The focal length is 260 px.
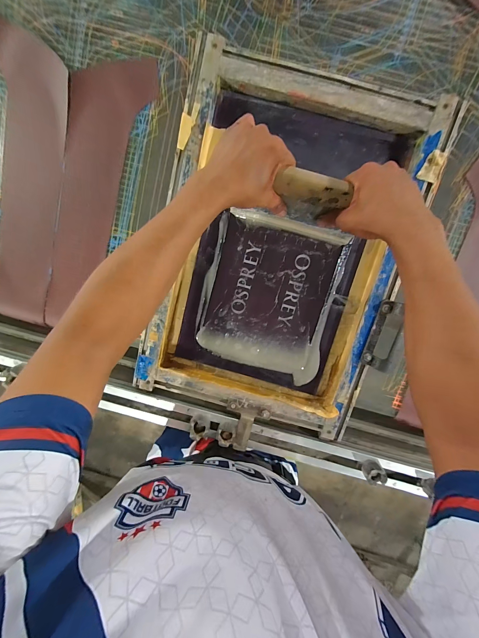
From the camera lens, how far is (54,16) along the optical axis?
399 millimetres

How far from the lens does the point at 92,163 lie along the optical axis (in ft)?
1.44

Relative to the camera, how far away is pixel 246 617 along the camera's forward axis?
150 mm

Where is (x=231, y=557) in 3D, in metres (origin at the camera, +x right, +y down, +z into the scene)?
(-0.006, 0.167, 0.179)

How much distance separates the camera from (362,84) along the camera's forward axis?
1.223 feet

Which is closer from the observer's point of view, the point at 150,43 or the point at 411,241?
the point at 411,241

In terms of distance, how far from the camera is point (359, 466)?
0.48 meters

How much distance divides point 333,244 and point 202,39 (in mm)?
357

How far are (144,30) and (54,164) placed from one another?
9.88 inches

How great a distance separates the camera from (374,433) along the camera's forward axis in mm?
503

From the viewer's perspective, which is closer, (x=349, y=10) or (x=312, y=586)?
(x=312, y=586)

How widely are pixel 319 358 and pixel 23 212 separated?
0.59m

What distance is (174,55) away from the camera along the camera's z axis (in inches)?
15.91

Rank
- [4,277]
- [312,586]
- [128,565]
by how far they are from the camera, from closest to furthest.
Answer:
[128,565] < [312,586] < [4,277]

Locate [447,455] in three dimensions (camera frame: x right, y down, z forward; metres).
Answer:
(0.181, 0.119, 0.220)

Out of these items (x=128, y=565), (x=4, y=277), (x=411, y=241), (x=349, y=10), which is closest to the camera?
(x=128, y=565)

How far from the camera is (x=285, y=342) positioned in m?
0.47

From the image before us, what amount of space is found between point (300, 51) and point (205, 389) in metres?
0.56

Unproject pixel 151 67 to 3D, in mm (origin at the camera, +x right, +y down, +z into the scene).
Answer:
(-139, -395, 408)

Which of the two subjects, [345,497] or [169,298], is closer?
[169,298]

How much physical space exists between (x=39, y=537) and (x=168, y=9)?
654mm

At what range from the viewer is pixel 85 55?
40.8 centimetres

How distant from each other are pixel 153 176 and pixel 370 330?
0.45 m
